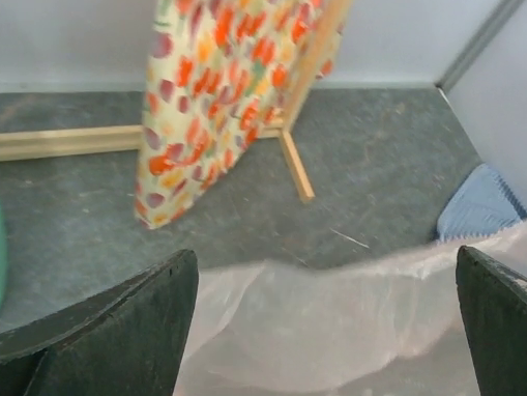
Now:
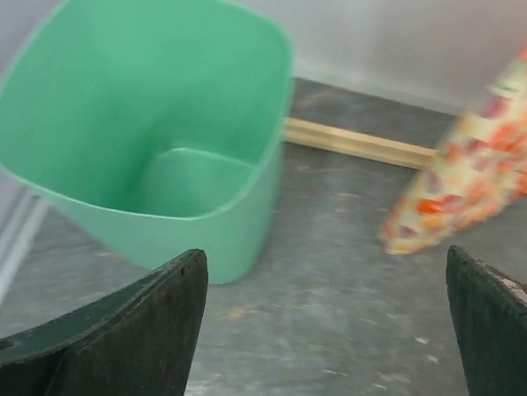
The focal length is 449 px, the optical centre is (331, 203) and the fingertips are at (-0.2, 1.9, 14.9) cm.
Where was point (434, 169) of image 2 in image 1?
[146, 125]
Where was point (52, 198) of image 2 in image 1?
out of view
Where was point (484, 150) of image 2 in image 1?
[177, 90]
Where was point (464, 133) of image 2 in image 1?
[154, 80]
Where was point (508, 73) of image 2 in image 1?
[161, 10]
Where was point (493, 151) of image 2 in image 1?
[187, 90]
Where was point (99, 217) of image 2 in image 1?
out of view
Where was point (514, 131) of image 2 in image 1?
[195, 66]
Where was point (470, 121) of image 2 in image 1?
[154, 67]
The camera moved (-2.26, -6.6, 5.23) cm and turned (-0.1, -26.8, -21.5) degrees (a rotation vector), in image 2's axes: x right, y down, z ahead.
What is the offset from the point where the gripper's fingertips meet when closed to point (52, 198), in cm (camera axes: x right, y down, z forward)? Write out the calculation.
In image 1: out of view, so can't triangulate
Estimated depth ≈ 32.0 cm
Right of the camera ≈ -20.1 cm
Down from the camera ≈ -0.4 cm
From the fingertips = (right, down, depth) − fingertips = (-20.1, -0.4, 32.0) − (-0.2, 1.9, 14.9) = (-19.9, -2.3, 17.1) cm
Would closing now pinch that exact spot? no
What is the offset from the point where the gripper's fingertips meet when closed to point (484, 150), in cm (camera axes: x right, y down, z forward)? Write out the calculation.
In image 1: (177, 90)
Lens distortion: small
With the camera's turn undone = (177, 90) rotated by (0.1, 26.8, 21.5) degrees = (439, 84)
Parallax in y = 84 − 150 = -66 px
Pixels from centre = 84 − 203 = -119 px
Depth = (focal length × move down − pixels from centre × move ahead) / parallax = (449 × (-6.6) − (-119) × 5.23) / (-66) = (-2963.4 − (-622.37)) / (-66) = -2341.03 / (-66) = 35.5 cm
Right of the camera = (x − centre x) × depth / focal length = (484 − 331) × 35.5 / 449 = 12.1 cm
Down from the camera = (y − centre y) × depth / focal length = (150 − 203) × 35.5 / 449 = -4.2 cm
From the fingertips = (right, down, depth) − fingertips = (12.1, -4.2, 35.5) − (-0.2, 1.9, 14.9) = (12.3, -6.1, 20.6) cm
Would closing now pinch that exact spot? no
